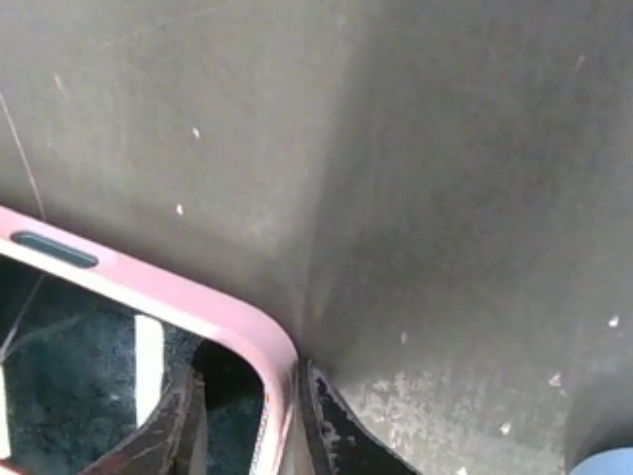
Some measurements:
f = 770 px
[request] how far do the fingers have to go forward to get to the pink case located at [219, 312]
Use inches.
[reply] Approximately 0.2 inches.
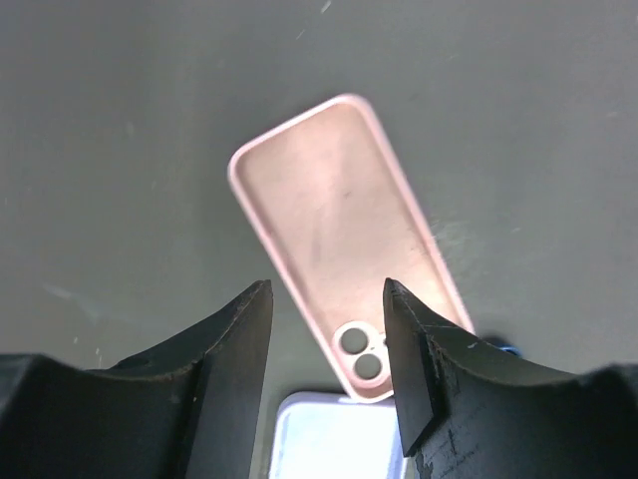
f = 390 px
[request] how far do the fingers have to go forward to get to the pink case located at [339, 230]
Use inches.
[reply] Approximately 2.0 inches.
